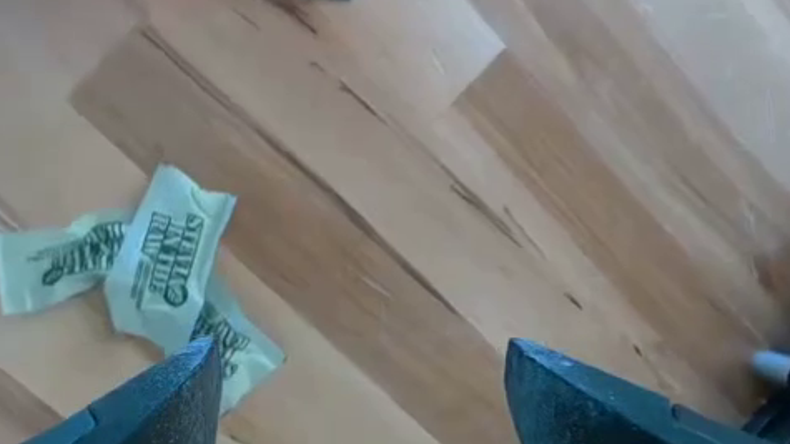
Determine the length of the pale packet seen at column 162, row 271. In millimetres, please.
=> Roughly 57 millimetres.
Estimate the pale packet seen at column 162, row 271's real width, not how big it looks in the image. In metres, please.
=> Roughly 0.032 metres.
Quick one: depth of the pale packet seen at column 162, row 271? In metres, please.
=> Roughly 0.191 metres.
